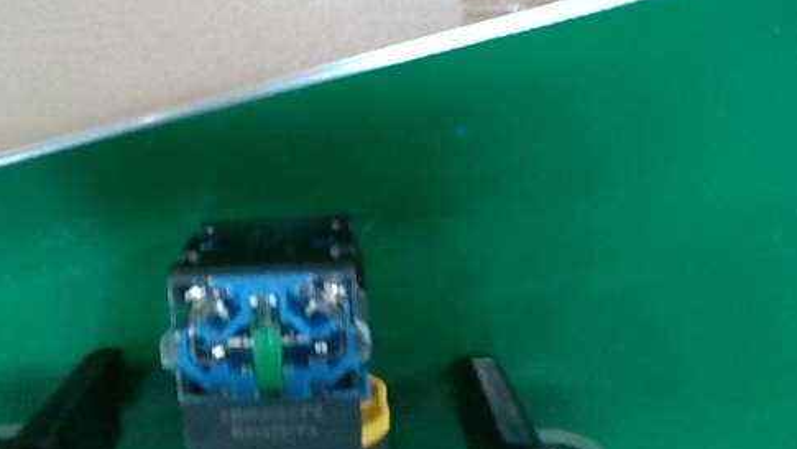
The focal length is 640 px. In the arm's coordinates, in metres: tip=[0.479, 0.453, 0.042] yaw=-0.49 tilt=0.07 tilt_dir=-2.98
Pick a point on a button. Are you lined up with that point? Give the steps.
Button: at (265, 365)
Spot straight below the gripper: (297, 377)
Error right in the image ≈ 0.000 m
Error up in the image ≈ 0.028 m
Image right, in the arm's axes = (cos(yaw), sin(yaw)) = (cos(-0.49), sin(-0.49)) = (0.882, -0.471)
Image up, in the arm's axes = (-sin(yaw), cos(yaw)) = (0.471, 0.882)
Move = error right · image right + error up · image up = 0.000 · (0.882, -0.471) + 0.028 · (0.471, 0.882) = (0.013, 0.025) m
New position = tip + move = (0.479, 0.453) + (0.013, 0.025) = (0.492, 0.478) m
Length of the move = √(0.013² + 0.025²) = 0.028 m
Lined up (within 0.02 m)? 0.028 ≥ 0.02, so no
